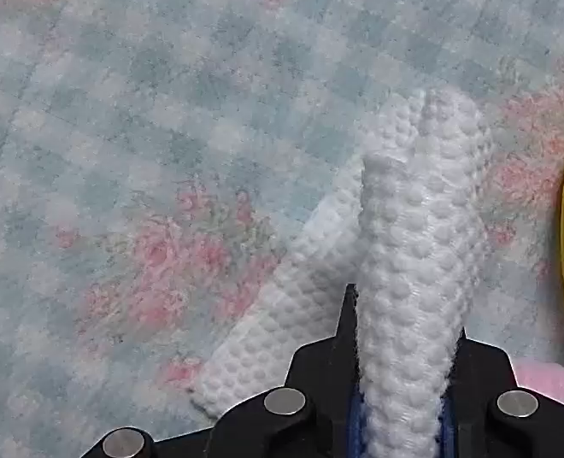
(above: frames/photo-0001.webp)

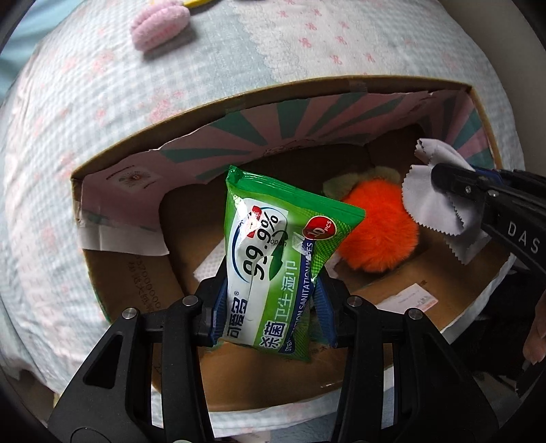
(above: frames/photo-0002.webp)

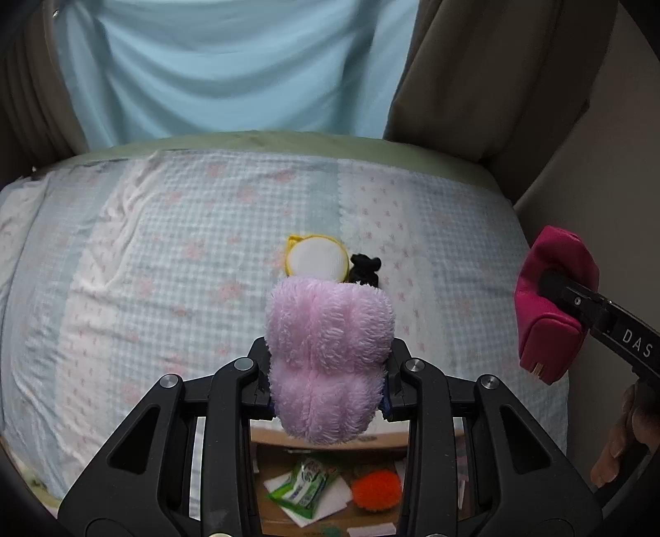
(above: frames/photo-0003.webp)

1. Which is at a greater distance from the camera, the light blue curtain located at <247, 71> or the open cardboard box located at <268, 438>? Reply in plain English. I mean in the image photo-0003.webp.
Looks like the light blue curtain.
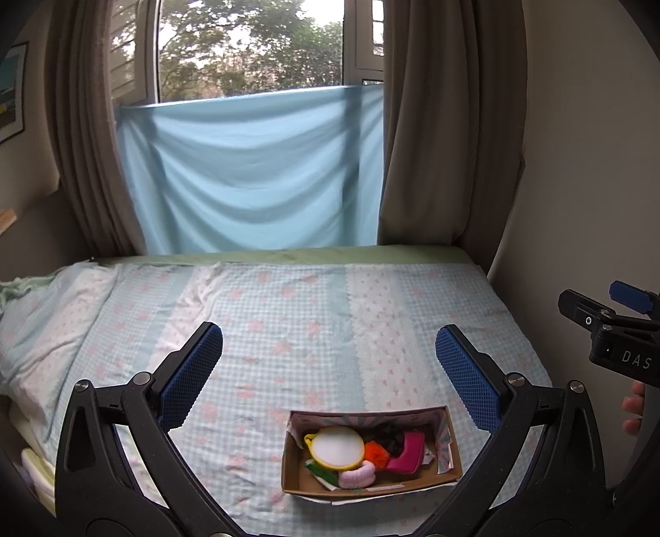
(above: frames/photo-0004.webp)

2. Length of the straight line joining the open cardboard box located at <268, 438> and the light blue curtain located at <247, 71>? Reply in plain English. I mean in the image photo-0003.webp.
Estimated: 34.7 in.
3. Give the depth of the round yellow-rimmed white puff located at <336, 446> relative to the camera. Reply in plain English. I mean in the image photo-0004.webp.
Its depth is about 15.0 in.
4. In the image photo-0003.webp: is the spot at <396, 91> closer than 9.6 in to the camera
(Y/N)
N.
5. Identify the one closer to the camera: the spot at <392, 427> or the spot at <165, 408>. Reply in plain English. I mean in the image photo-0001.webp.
Closer: the spot at <392, 427>
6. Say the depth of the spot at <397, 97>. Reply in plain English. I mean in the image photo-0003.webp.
I'd say 23.1 in.
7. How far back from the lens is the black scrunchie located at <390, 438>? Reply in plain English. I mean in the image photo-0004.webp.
About 14.9 in.
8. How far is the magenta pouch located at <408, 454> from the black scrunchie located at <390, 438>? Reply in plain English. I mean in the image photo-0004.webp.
I'd say 2.1 in.
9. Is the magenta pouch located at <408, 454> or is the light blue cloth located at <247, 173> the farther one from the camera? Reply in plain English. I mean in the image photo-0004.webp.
The light blue cloth, by depth.
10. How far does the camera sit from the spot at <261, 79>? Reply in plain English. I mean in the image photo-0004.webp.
About 31.8 in from the camera.
